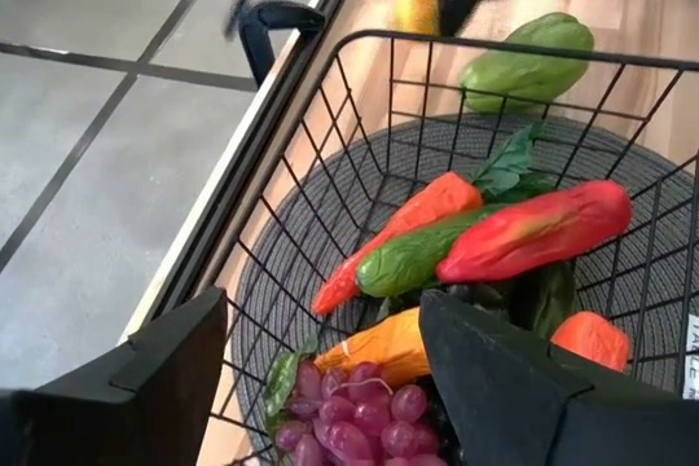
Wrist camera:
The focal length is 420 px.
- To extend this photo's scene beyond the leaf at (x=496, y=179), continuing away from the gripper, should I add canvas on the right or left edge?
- Right.
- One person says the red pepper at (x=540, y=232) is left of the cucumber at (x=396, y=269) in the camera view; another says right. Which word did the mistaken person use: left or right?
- Left.
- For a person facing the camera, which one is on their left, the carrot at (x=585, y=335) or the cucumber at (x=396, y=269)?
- The carrot.
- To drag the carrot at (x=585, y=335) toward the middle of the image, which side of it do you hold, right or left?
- Left.
